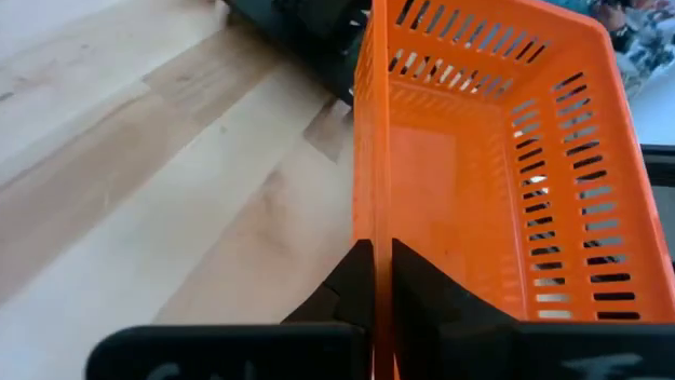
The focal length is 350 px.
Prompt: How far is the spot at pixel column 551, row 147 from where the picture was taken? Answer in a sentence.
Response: In camera coordinates, the spot at pixel column 551, row 147 has a depth of 18.2 centimeters.

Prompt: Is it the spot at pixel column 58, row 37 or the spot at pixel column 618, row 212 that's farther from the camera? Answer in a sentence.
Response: Between the spot at pixel column 58, row 37 and the spot at pixel column 618, row 212, the greater distance from the camera belongs to the spot at pixel column 58, row 37.

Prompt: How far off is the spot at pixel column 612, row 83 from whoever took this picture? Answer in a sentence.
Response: The distance between the lens and the spot at pixel column 612, row 83 is 15.9 centimeters.

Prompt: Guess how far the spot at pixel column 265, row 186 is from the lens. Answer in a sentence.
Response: The spot at pixel column 265, row 186 appears at a camera distance of 20.2 centimeters.

